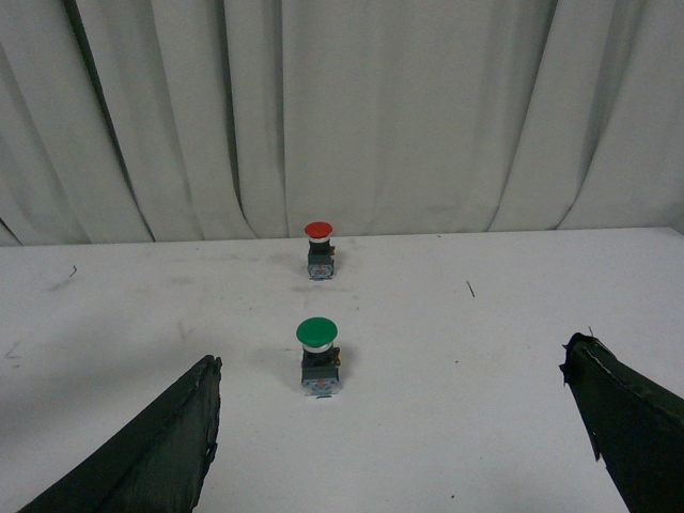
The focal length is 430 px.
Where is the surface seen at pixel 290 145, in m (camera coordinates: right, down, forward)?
(-0.075, -0.166, 0.608)

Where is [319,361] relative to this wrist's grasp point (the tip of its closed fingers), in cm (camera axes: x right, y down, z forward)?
(-3.0, 7.2, 30.3)

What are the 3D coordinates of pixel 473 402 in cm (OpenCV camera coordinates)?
(13.0, 13.9, 41.8)

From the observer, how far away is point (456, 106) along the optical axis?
581mm

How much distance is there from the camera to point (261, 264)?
2.141 feet

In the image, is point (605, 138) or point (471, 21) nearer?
point (471, 21)

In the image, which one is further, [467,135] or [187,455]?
[467,135]

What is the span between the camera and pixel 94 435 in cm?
40.0

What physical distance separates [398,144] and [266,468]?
1.485 ft

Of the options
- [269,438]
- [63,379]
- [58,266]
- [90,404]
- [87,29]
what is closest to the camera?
[269,438]

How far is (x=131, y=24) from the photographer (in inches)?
20.57

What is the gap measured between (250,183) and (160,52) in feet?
0.68

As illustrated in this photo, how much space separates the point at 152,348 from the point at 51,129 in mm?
359

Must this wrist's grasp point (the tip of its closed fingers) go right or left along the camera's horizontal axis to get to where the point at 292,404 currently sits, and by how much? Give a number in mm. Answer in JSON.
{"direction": "left", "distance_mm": 58}

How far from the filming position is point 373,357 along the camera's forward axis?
0.48 m

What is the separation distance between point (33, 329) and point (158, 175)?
26.7 centimetres

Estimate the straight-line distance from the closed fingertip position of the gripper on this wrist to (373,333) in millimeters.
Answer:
415

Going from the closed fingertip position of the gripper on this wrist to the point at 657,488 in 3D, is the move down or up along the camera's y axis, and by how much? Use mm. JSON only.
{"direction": "down", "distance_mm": 18}

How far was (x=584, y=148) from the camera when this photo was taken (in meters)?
0.62

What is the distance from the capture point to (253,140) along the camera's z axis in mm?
607

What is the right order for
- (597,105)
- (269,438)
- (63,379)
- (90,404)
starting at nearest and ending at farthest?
(269,438), (90,404), (63,379), (597,105)

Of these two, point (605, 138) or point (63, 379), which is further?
point (605, 138)

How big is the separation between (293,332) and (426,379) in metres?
0.17

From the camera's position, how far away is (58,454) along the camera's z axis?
0.38 meters

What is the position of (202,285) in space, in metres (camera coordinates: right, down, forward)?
(-0.201, 0.035, 0.610)

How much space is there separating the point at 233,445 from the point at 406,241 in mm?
427

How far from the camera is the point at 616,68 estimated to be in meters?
0.56
